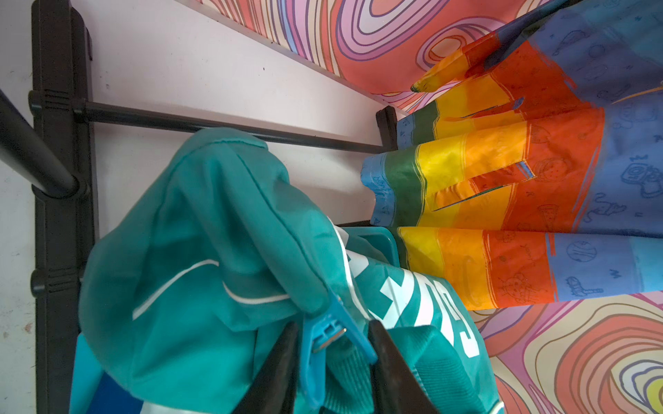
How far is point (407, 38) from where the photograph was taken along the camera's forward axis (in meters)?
0.507

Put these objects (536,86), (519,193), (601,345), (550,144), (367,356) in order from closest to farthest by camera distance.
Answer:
(367,356) → (550,144) → (519,193) → (536,86) → (601,345)

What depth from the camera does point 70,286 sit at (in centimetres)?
20.3

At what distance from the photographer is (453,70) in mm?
469

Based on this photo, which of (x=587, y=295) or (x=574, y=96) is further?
(x=574, y=96)

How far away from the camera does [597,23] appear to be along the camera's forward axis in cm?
28.8

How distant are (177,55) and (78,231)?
0.258 meters

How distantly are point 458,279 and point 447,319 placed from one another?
0.096 metres

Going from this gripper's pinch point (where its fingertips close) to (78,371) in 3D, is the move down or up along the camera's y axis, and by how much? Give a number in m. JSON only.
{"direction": "down", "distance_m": 0.055}

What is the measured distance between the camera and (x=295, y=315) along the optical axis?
0.325ft

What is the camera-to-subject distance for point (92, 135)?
25.4cm

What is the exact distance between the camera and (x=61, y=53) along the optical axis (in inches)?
9.20

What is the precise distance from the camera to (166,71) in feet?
1.060

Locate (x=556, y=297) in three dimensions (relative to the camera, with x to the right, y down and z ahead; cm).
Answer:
(22.4, 8.9, 23.3)

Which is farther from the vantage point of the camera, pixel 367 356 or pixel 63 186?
pixel 63 186

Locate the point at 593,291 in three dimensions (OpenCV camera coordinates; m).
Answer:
(0.240, 0.076, 0.214)

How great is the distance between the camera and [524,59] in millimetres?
343

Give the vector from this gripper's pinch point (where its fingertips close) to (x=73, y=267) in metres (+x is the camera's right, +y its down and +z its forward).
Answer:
(-0.232, 0.003, 0.111)

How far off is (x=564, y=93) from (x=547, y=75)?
46 mm

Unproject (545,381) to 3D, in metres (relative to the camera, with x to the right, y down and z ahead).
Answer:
(0.515, 0.403, 0.561)

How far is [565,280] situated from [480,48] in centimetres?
39.6

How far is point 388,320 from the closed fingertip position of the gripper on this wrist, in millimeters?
108

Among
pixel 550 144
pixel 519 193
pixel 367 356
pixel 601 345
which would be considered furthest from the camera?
pixel 601 345

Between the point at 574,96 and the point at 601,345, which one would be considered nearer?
the point at 574,96

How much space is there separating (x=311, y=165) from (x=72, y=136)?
304 mm

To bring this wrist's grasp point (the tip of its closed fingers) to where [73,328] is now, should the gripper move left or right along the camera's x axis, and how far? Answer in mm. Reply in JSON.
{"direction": "left", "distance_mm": 224}

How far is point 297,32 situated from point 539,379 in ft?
3.073
